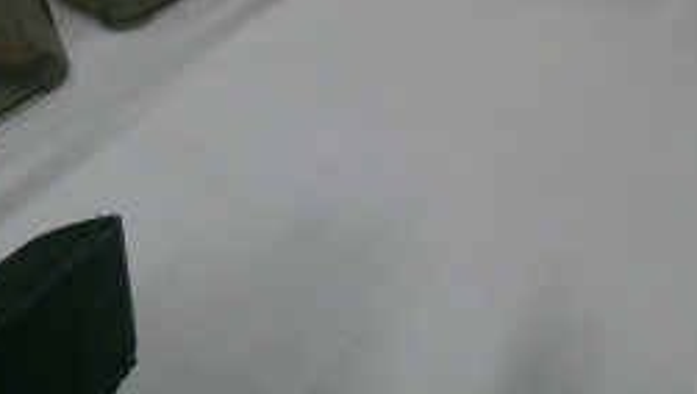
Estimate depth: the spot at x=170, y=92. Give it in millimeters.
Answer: About 201 millimeters.
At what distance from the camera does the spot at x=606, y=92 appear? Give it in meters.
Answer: Looks like 0.213 meters.
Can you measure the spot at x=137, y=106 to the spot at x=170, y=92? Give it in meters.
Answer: The distance is about 0.012 meters.
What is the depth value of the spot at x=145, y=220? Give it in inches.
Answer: It's 6.6 inches away.
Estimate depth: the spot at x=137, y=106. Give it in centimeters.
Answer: Roughly 19.6 centimeters from the viewpoint.
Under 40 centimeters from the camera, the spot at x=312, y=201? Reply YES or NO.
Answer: YES
